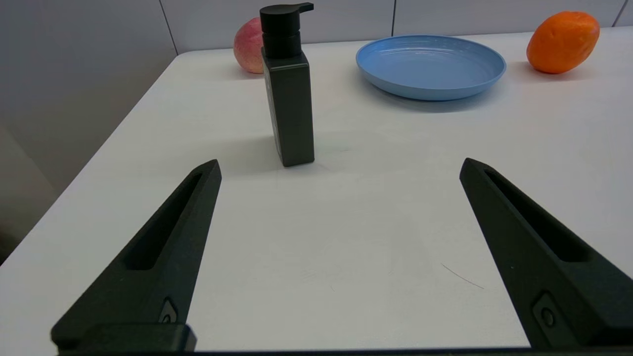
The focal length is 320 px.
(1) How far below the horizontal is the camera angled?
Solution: 41 deg
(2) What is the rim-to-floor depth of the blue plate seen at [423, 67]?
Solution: 0.9 inches
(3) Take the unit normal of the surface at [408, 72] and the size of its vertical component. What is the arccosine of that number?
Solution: 2 deg
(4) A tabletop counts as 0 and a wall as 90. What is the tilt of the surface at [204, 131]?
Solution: 0 deg
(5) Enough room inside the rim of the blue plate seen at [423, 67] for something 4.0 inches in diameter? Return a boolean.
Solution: true
